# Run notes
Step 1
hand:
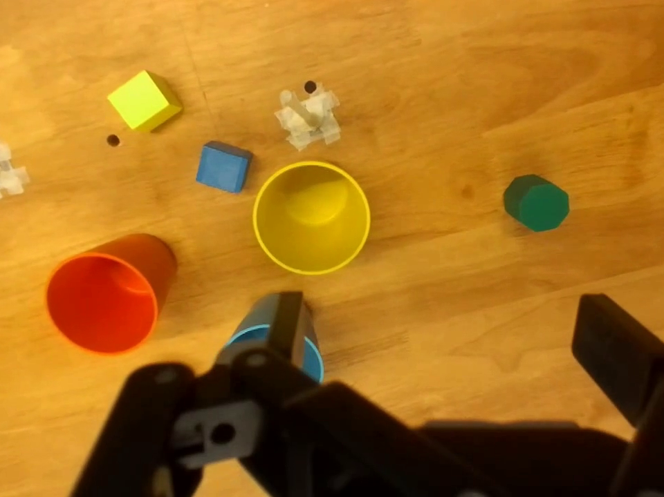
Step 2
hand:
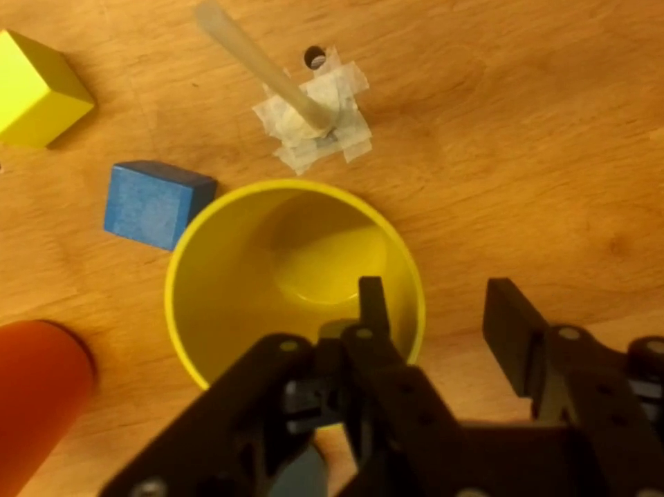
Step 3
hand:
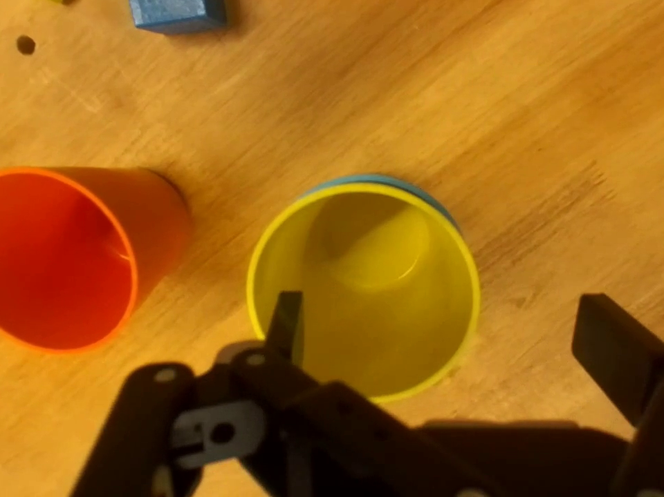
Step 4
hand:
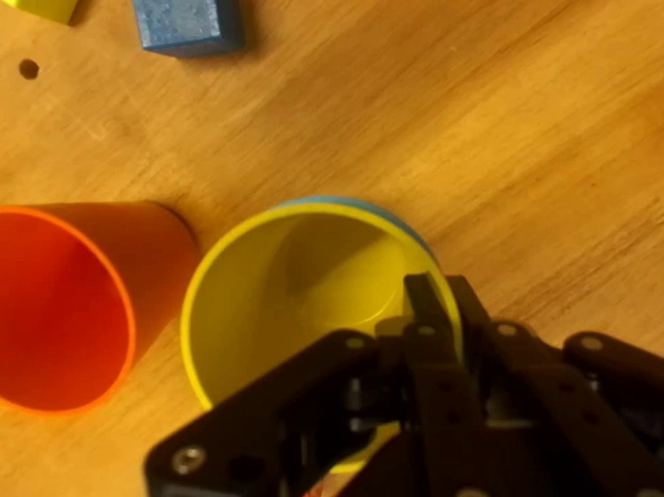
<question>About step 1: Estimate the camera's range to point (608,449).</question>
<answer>8.8cm</answer>
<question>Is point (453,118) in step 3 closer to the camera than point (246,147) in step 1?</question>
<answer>yes</answer>
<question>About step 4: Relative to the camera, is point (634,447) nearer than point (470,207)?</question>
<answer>yes</answer>
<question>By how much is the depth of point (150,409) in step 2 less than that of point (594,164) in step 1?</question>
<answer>15.0cm</answer>
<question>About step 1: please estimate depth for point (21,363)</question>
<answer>46.4cm</answer>
